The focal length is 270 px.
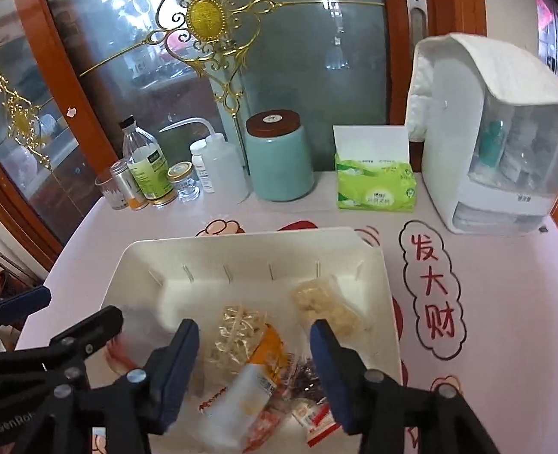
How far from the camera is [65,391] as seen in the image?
0.05 metres

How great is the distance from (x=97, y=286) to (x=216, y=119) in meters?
0.39

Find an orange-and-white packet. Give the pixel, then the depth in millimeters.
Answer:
[253, 384], 205 millimeters

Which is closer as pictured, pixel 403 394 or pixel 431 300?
pixel 403 394

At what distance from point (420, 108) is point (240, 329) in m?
0.42

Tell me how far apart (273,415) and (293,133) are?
0.37 meters

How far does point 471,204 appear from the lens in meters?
0.30

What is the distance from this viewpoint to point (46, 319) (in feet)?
1.11

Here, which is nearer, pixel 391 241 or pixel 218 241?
pixel 218 241

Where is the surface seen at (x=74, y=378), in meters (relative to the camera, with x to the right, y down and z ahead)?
(-0.077, 0.056, 0.064)

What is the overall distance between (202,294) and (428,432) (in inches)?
13.00

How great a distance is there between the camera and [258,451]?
19.2 cm

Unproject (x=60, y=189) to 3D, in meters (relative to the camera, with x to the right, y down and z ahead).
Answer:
(-0.738, -0.155, 0.667)

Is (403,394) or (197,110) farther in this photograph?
(197,110)

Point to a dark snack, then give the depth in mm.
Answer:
[307, 384], 221 mm

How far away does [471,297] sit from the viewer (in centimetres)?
28.2

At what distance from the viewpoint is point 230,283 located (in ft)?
1.15

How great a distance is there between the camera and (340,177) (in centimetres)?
39.1

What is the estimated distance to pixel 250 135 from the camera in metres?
0.39
